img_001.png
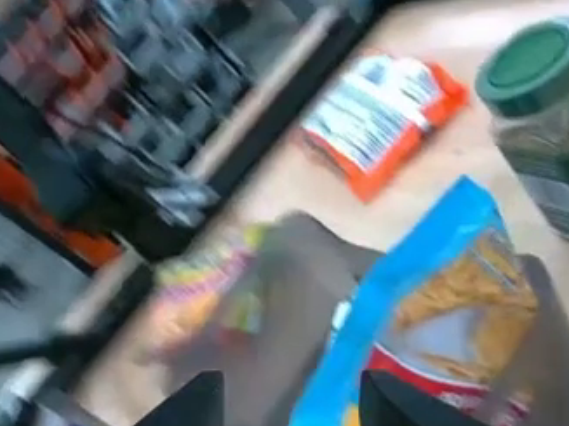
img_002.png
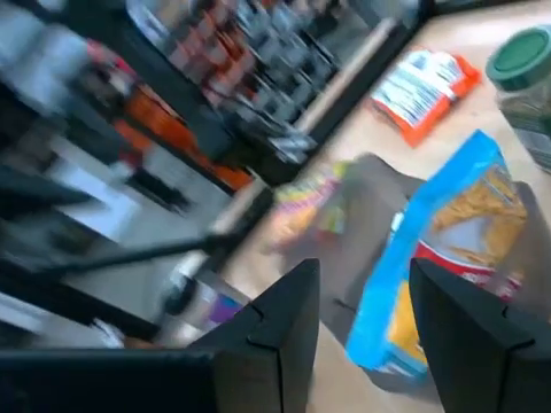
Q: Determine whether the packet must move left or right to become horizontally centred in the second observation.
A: left
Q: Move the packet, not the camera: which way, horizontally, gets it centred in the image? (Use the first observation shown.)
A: left
